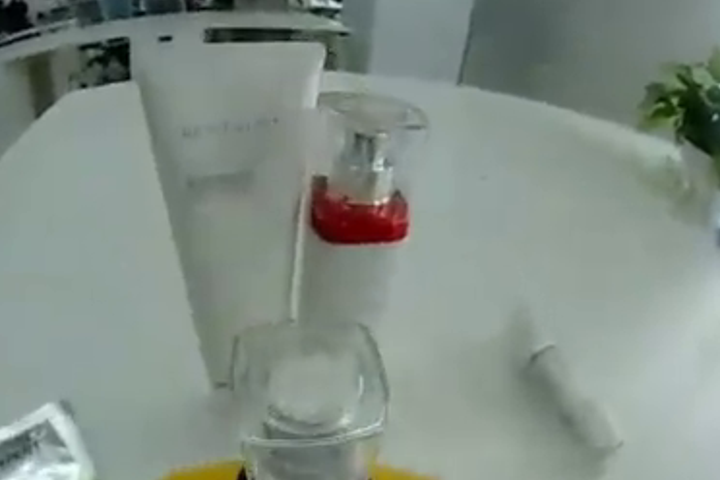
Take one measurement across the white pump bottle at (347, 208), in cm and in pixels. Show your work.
True size ≈ 4.0 cm
Opposite edges: (307, 204), (411, 216)
Size in pixels = √((411 - 307)² + (216 - 204)²) = 105 px
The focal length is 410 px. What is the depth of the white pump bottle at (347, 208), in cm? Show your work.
Depth = focal length · true size / size in pixels = 410 · 4.0 / 105 = 15.6 cm
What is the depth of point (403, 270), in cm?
33.0
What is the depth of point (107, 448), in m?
0.195
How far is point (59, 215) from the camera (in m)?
0.364
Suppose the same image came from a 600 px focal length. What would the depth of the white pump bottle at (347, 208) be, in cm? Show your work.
Depth = focal length · true size / size in pixels = 600 · 4.0 / 105 = 22.9 cm
